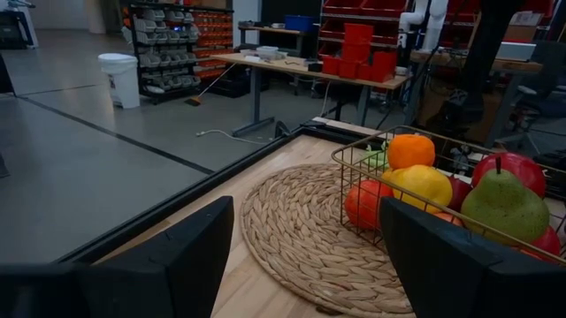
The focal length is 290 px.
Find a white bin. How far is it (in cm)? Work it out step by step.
Location: (118, 64)
Opposite edges: (117, 54), (120, 105)
Apparent size = sqrt((120 - 117)^2 + (105 - 54)^2) = 51 px
Actual size ≈ 60.5 cm
Depth = focal length * actual size / apparent size = 290 * 60.5 / 51 = 344.0 cm
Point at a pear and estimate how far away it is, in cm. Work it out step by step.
Location: (501, 203)
Opposite edges: (492, 227), (528, 188)
Apparent size = sqrt((528 - 492)^2 + (227 - 188)^2) = 53 px
Actual size ≈ 5.7 cm
Depth = focal length * actual size / apparent size = 290 * 5.7 / 53 = 31.2 cm
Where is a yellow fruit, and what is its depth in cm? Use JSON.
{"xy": [417, 177], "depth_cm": 38.1}
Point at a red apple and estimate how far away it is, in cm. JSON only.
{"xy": [461, 186], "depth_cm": 42.4}
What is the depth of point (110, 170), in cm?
226.5
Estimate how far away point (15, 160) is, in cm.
232.7
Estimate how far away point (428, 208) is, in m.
0.370
